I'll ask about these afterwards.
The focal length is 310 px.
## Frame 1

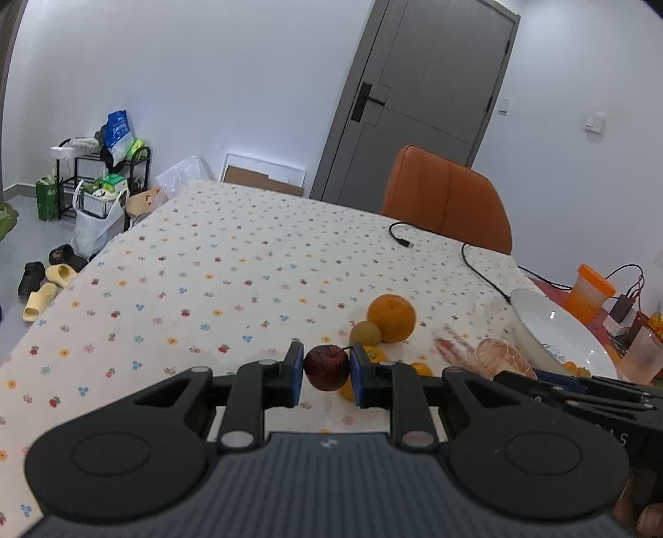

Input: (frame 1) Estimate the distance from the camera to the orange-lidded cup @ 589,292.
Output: about 17 in
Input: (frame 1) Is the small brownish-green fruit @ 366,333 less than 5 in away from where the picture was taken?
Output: no
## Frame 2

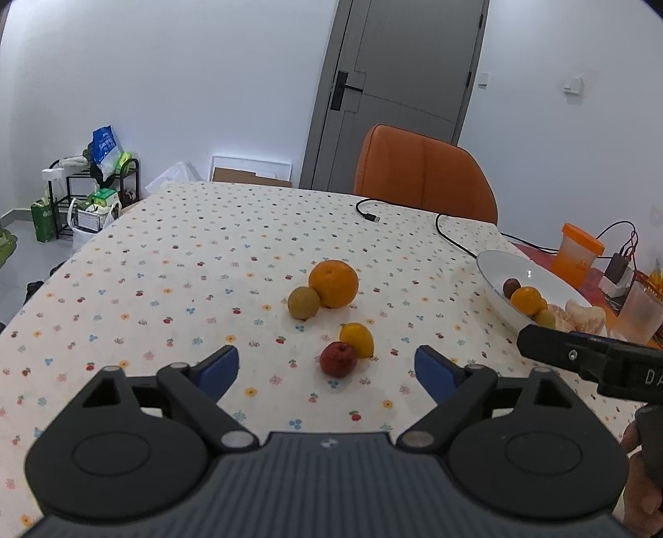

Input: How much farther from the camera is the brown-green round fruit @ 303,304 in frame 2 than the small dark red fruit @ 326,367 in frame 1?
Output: 4 in
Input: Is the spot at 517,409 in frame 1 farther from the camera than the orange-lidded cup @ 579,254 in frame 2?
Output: no
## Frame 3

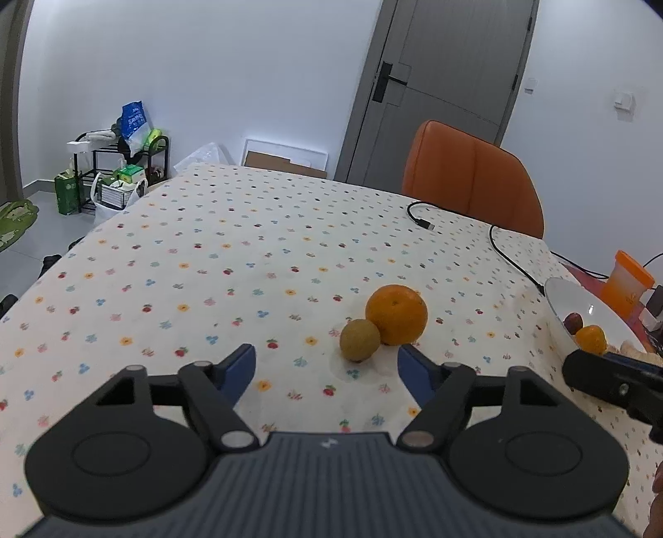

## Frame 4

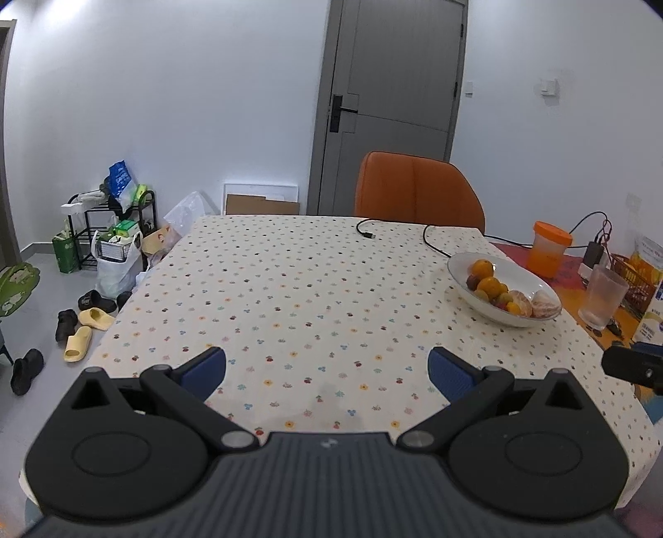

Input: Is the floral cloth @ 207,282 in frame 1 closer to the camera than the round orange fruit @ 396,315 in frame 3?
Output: no
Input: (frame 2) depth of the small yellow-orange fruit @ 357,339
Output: about 8 in
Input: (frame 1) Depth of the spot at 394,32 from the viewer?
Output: about 49 in
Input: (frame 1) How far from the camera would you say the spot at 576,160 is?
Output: about 35 in
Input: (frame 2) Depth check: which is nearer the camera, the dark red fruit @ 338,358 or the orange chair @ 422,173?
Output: the dark red fruit
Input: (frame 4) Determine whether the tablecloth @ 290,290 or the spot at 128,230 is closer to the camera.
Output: the tablecloth @ 290,290
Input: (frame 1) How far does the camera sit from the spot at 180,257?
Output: about 11 in
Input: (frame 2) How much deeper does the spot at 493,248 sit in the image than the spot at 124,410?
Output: about 18 in
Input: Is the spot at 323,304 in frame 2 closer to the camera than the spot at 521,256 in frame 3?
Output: yes
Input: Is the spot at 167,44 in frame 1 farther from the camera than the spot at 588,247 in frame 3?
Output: yes
